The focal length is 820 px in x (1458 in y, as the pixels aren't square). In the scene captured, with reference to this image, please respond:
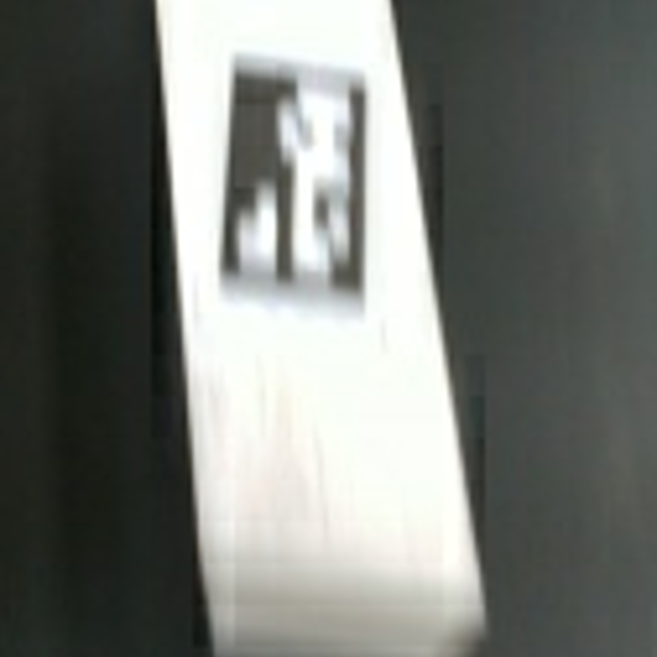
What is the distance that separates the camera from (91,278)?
14.5cm

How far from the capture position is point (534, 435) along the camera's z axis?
14.6cm

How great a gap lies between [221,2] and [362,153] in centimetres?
2.4

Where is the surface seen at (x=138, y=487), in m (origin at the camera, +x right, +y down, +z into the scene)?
(-0.032, 0.015, 0.139)

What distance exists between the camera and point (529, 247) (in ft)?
0.502

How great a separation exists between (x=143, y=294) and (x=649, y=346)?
90 mm

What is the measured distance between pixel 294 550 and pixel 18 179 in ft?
0.252

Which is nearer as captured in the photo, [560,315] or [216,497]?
[216,497]

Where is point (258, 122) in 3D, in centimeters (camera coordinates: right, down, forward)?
(-1.0, -1.6, 11.3)

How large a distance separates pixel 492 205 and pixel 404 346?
0.173ft

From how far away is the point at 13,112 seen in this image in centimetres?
15.0

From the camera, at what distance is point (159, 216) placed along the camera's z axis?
0.486 ft

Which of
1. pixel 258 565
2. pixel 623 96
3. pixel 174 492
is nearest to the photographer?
pixel 258 565

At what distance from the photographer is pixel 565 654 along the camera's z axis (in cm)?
13.9

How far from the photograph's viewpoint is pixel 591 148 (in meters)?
0.158

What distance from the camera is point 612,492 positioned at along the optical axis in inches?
5.71

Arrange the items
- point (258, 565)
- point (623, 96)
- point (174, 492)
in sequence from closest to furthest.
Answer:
point (258, 565) → point (174, 492) → point (623, 96)

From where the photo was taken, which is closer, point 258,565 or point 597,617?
point 258,565

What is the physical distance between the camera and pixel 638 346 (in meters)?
0.151

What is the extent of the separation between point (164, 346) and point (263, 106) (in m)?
0.041

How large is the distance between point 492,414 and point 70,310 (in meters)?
0.075

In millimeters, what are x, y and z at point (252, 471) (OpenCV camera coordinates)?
(-9, 10, 102)
